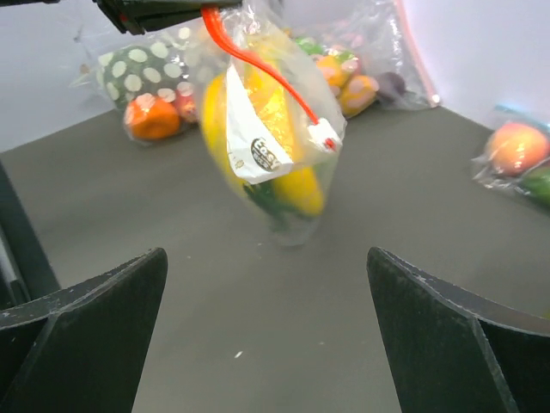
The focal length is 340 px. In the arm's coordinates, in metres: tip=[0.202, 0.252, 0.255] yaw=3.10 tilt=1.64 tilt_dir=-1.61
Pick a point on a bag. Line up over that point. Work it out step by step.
Bag: at (273, 135)
Going straight down, the gripper lands at: (270, 403)
Gap right in the image ≈ 0.003 m
Gap up in the image ≈ 0.104 m
Image right, in the arm's axes = (cos(yaw), sin(yaw)) = (cos(3.10), sin(3.10)) = (-0.999, 0.042)
Image up, in the arm's axes = (-sin(yaw), cos(yaw)) = (-0.042, -0.999)
Move = gap right × image right + gap up × image up = 0.003 × (-0.999, 0.042) + 0.104 × (-0.042, -0.999) = (-0.007, -0.104) m
New position = tip + move = (0.202, 0.252) + (-0.007, -0.104) = (0.195, 0.148) m
Distance to move = √((-0.007)² + (-0.104)²) = 0.104 m
Lined up already (within 0.02 m)? 0.104 ≥ 0.02, so no
